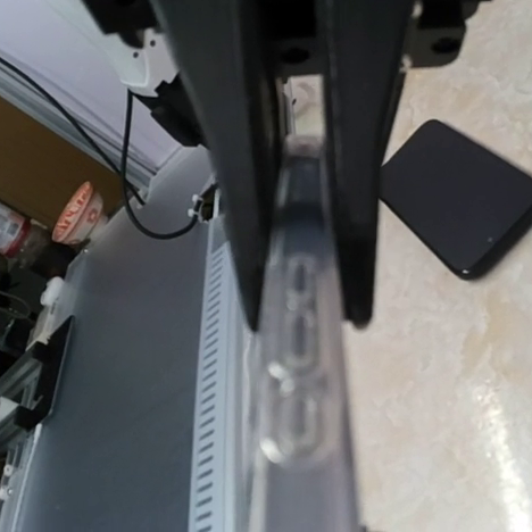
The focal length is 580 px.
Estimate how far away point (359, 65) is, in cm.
9.4
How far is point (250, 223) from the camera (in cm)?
9.8
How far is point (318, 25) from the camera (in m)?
0.096
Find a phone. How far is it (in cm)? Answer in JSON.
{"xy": [465, 201], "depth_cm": 34.8}
